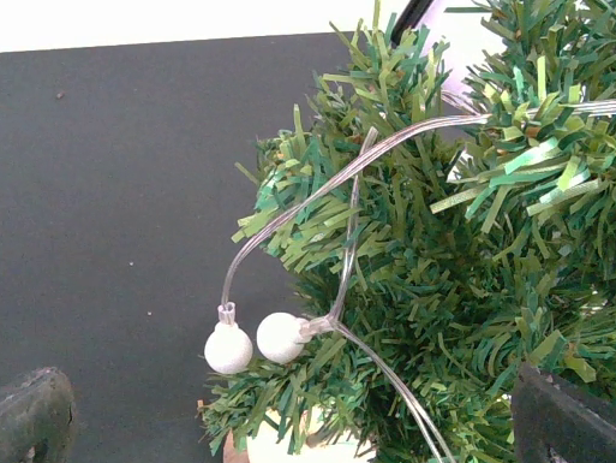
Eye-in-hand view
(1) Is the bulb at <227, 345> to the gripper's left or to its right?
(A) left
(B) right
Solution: A
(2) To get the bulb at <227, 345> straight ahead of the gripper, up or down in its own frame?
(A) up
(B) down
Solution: B
